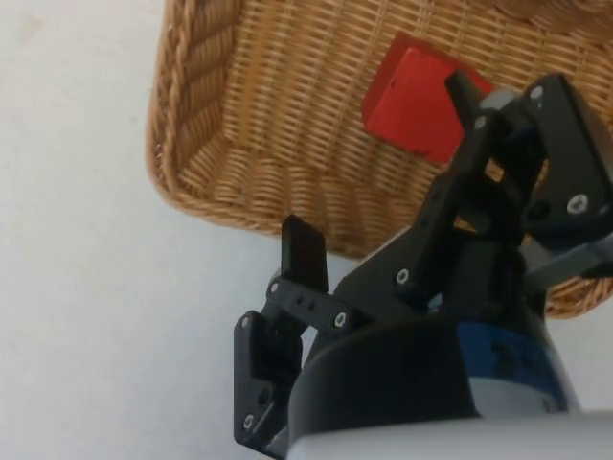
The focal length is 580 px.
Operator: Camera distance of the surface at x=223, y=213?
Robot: About 13.6 inches.
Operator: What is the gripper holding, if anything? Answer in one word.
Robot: Nothing
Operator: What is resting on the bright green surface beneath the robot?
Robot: The surface is actually white, not bright green, and a woven container rests on it.
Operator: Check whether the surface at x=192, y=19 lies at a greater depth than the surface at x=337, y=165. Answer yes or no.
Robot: No.
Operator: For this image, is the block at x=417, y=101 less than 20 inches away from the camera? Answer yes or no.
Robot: Yes.
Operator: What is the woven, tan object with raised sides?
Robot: It is a wicker basket.
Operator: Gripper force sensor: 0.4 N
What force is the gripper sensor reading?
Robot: The gripper force sensor reads 0.4 N.
